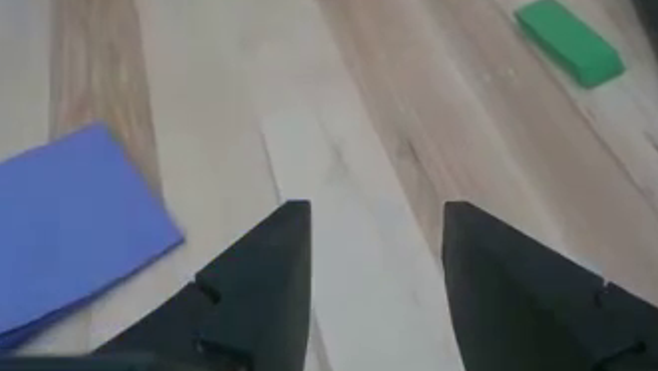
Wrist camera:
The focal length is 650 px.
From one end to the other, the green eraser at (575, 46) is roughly 5 cm.
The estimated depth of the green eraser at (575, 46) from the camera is 27 cm.
